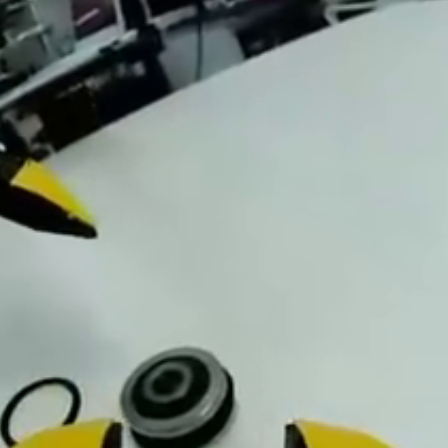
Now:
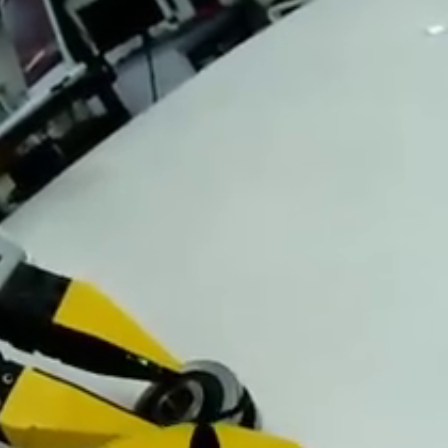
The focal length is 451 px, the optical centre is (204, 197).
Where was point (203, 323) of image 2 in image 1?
[204, 317]
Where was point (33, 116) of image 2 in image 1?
[75, 71]
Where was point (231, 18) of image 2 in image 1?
[289, 6]
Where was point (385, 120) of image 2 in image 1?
[414, 158]
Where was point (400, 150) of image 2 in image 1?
[421, 193]
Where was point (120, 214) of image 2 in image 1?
[144, 189]
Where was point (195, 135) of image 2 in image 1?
[231, 126]
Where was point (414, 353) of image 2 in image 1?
[387, 392]
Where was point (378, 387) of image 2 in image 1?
[347, 415]
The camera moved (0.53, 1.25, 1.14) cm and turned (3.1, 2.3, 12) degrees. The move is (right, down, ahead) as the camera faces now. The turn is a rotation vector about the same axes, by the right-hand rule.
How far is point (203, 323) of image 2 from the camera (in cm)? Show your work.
Match in image 1: (204, 317)
Lens distortion: small
Corrected for the turn = (204, 317) rotated by (-3.1, -2.3, -12) degrees = (214, 343)
Parallax in y = 343 - 323 = 20 px
Pixels from centre = 343 - 197 = 146 px
Depth = (focal length * move down - pixels from centre * move ahead) / parallax = (451 * 1.25 - 146 * 1.14) / 20 = (563.75 - 166.44) / 20 = 397.31 / 20 = 19.9 cm
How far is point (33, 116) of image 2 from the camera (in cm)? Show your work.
Match in image 1: (75, 71)
Lens distortion: too large to triangulate
Depth by eye: about 67.5 cm
